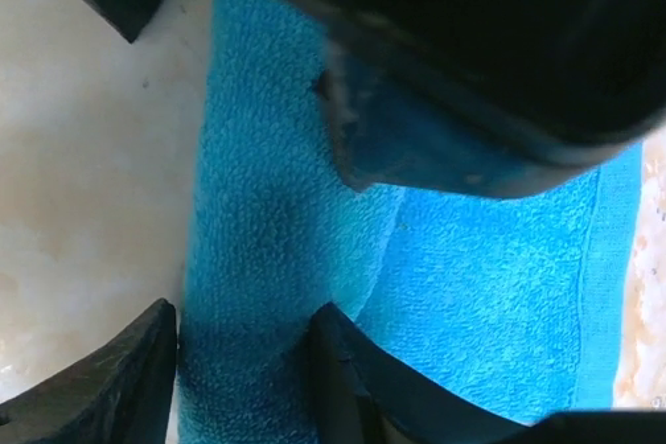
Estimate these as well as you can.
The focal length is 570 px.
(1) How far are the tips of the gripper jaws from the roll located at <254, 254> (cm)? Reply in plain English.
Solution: Straight-line range from the fingertips to the roll located at <254, 254>: 2.5 cm.
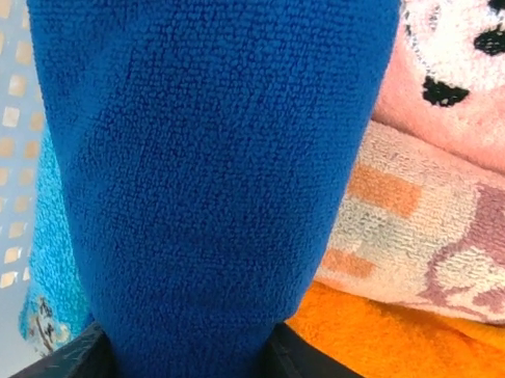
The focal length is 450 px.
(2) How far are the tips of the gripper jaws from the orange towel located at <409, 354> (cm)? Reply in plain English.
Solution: Straight-line range from the fingertips to the orange towel located at <409, 354>: 8.4 cm.
